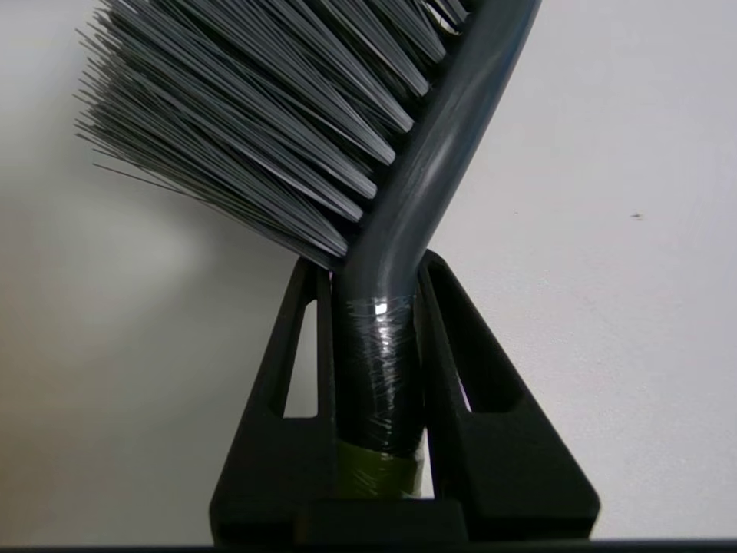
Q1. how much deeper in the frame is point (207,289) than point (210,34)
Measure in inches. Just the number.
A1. 2.2

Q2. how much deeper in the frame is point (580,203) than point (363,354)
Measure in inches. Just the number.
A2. 3.6

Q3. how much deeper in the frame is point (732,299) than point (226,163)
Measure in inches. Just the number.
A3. 3.7

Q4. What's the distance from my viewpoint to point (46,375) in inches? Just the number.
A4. 5.7

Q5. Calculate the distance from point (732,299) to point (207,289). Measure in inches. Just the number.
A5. 7.8

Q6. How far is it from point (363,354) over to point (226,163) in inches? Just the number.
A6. 2.0

